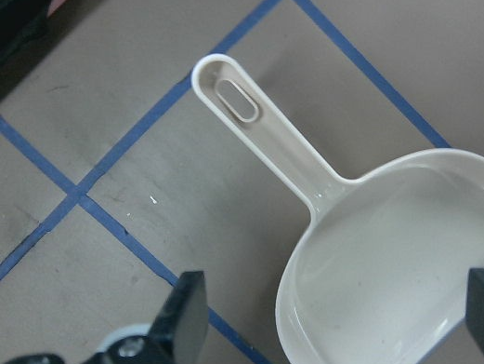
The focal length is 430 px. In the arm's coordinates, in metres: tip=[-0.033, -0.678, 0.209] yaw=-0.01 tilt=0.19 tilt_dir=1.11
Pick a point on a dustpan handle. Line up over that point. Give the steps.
Dustpan handle: pixel (221, 84)
Spot straight below the gripper: (304, 205)
Offset right in the picture ≈ -0.066 m
Offset up in the picture ≈ 0.099 m
Picture right, in the arm's axes = (cos(yaw), sin(yaw)) = (cos(-0.01), sin(-0.01)) = (1.000, -0.010)
Picture up, in the arm's axes = (-sin(yaw), cos(yaw)) = (0.010, 1.000)
Move = offset right · picture right + offset up · picture up = -0.066 · (1.000, -0.010) + 0.099 · (0.010, 1.000) = (-0.065, 0.100) m
New position = tip + move = (-0.033, -0.678) + (-0.065, 0.100) = (-0.098, -0.578) m
Distance to move = √((-0.065)² + 0.100²) = 0.119 m
Lined up before the move (within 0.02 m)? 0.119 ≥ 0.02, so no
